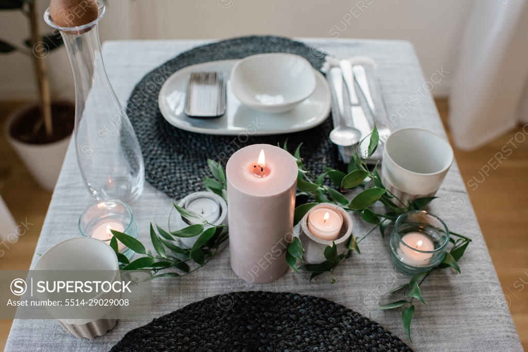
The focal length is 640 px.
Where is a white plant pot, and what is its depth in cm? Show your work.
Location: (39, 155)
Endpoints: (9, 115), (56, 182)
Span in pixels = √((56 - 9)² + (182 - 115)²) = 82 px
Actual span ≈ 18.6 cm
Depth = focal length × actual span / span in pixels = 640 × 18.6 / 82 = 145.2 cm
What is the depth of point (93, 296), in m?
0.690
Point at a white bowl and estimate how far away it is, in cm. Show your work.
Location: (273, 81)
Endpoints: (231, 82), (314, 80)
Span in pixels = √((314 - 231)² + (82 - 80)²) = 83 px
Actual span ≈ 12.7 cm
Depth = focal length × actual span / span in pixels = 640 × 12.7 / 83 = 97.9 cm
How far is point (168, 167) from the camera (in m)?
0.899
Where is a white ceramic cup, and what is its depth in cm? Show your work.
Location: (79, 262)
Endpoints: (75, 238), (89, 338)
Span in pixels = √((89 - 75)² + (338 - 238)²) = 101 px
Actual span ≈ 11.4 cm
Depth = focal length × actual span / span in pixels = 640 × 11.4 / 101 = 72.2 cm
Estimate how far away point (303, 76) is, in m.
0.975
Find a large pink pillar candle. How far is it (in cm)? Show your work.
Location: (260, 211)
Endpoints: (258, 282), (262, 144)
Span in pixels = √((262 - 258)² + (282 - 144)²) = 138 px
Actual span ≈ 15.3 cm
Depth = focal length × actual span / span in pixels = 640 × 15.3 / 138 = 71.0 cm
